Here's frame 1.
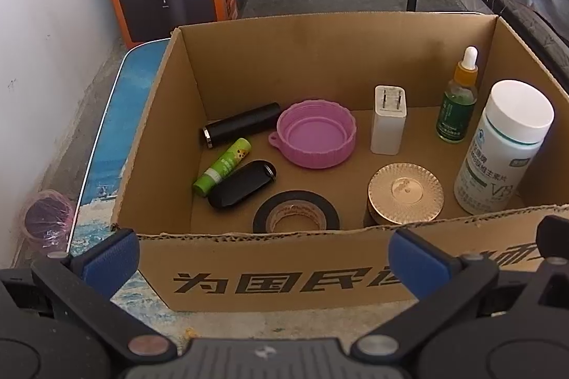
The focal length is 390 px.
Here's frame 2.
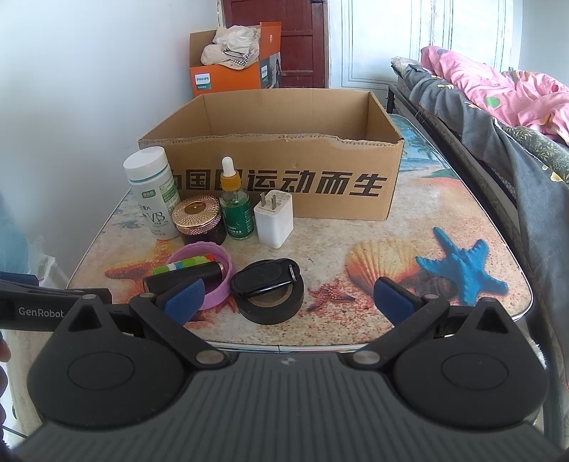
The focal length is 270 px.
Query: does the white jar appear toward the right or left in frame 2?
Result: left
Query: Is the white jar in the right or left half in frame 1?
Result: right
